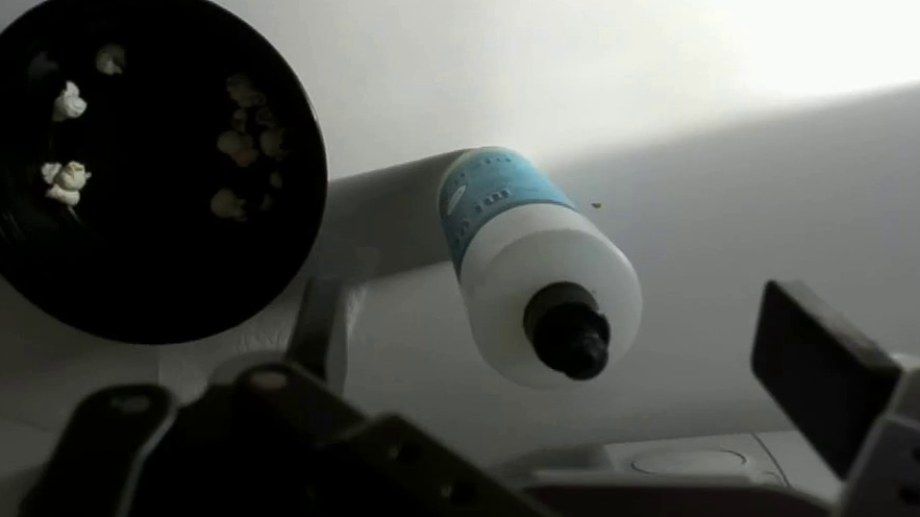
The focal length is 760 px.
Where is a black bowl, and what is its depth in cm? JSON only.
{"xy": [151, 272], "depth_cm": 43.3}
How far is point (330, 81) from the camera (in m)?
0.424
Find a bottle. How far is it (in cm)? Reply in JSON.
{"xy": [549, 282], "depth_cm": 26.2}
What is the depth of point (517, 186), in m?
0.323
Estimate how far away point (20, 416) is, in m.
0.472
